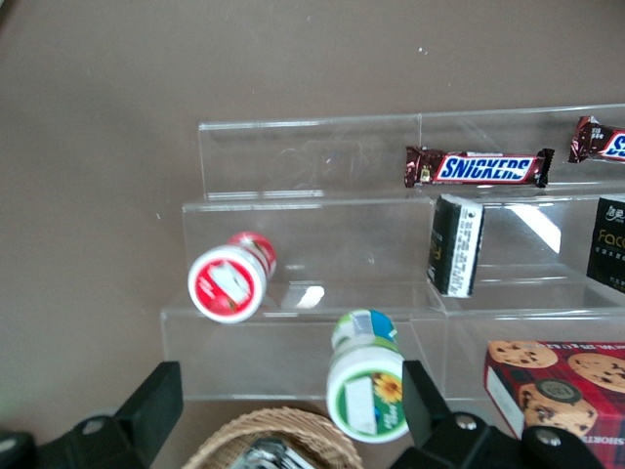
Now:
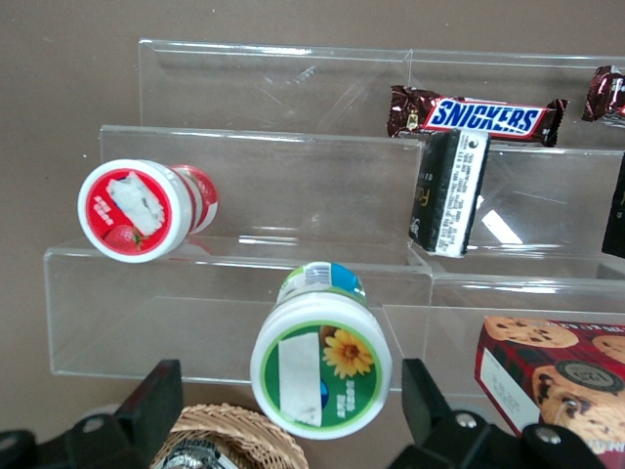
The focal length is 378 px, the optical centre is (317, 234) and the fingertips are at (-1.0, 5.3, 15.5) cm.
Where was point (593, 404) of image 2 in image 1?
[556, 412]
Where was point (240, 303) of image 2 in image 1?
[304, 341]
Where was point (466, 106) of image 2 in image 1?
[469, 161]
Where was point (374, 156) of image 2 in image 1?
[395, 213]
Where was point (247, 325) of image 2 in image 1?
[310, 357]
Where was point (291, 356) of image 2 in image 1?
[353, 392]
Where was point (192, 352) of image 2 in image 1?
[272, 378]
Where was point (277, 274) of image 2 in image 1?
[330, 319]
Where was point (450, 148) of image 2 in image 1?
[454, 218]
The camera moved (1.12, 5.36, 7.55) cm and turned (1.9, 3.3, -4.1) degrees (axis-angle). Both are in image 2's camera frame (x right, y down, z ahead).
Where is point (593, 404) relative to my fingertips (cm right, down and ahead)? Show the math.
Same point in image 1: (556, 412)
Lens distortion: small
With the camera's turn undone = (556, 412) rotated by (-1.9, -3.3, 4.1) degrees = (517, 437)
Parallax in x = 517 - 593 = -76 px
Pixels from centre = 517 - 317 = 200 px
Depth = (focal length * move right - pixels from centre * move ahead) / parallax = (378 * 1.12 - 200 * 7.55) / (-76) = (423.36 - 1510) / (-76) = -1086.64 / (-76) = 14.3 cm
Right of the camera: about 10.6 cm
Down from the camera: about 6.5 cm
Offset = (right, down, depth) - fingertips = (10.6, 6.5, 14.3) - (-1.0, 5.3, 15.5) = (11.6, 1.2, -1.2) cm
Between the fingers? no
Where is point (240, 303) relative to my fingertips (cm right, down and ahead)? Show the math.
Same point in image 1: (304, 341)
Lens distortion: small
With the camera's turn undone = (304, 341) rotated by (-1.9, -3.3, 4.1) degrees = (274, 353)
Parallax in y = 353 - 303 = 50 px
Pixels from centre = 353 - 234 = 119 px
Depth = (focal length * move down - pixels from centre * move ahead) / parallax = (378 * 5.36 - 119 * 7.55) / 50 = (2026.08 - 898.45) / 50 = 1127.63 / 50 = 22.6 cm
Right of the camera = (x - centre x) * depth / focal length = (240 - 317) * 22.6 / 378 = -4.6 cm
Down from the camera = (y - centre y) * depth / focal length = (303 - 234) * 22.6 / 378 = 4.1 cm
Offset = (right, down, depth) - fingertips = (-4.6, 4.1, 22.6) - (-1.0, 5.3, 15.5) = (-3.6, -1.2, 7.1) cm
Between the fingers? no
